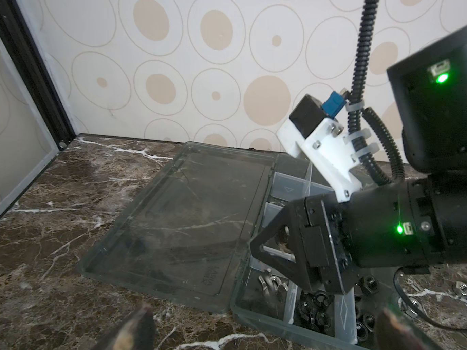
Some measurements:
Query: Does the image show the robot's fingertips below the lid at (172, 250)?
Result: Yes.
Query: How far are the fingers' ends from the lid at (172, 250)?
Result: From the fingertips, the distance to the lid comes to 275mm.
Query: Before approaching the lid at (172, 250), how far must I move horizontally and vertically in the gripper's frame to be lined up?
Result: To line the gripper up with the lid at (172, 250) in its own frame, it should move 133mm to the left and 138mm down.
